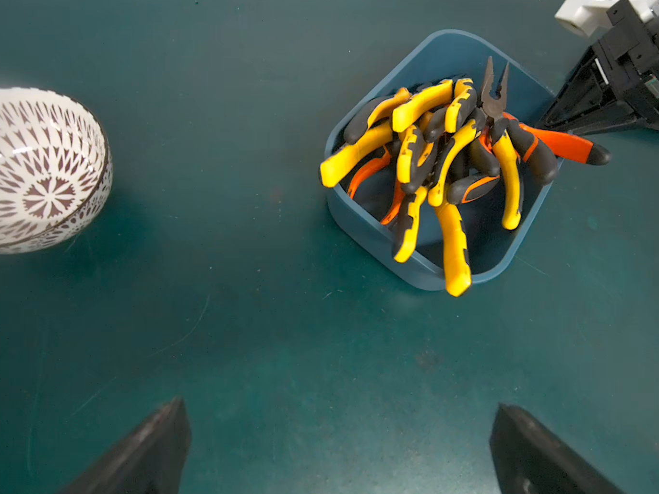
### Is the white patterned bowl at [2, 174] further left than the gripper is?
yep

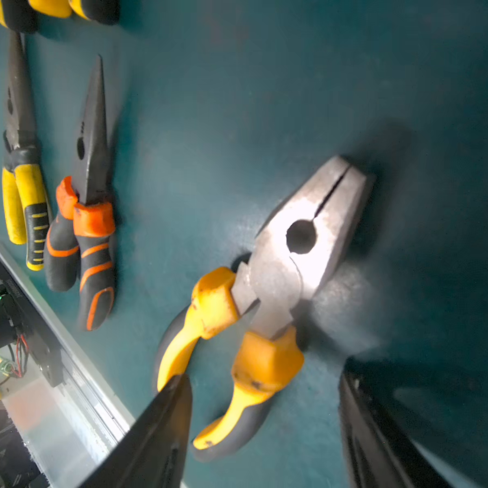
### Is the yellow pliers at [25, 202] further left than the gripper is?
yep

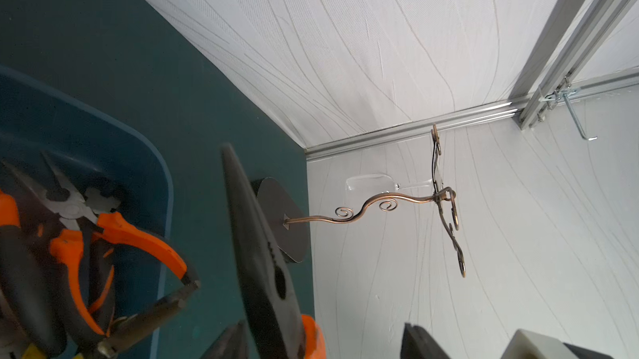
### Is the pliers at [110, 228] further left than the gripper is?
yep

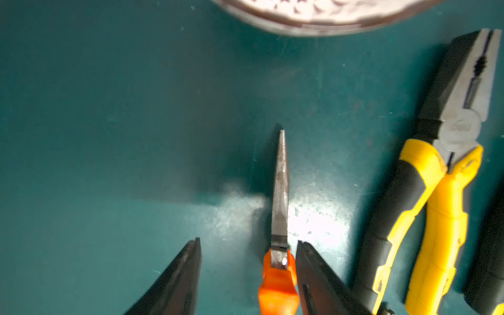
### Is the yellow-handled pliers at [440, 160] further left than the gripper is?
nope

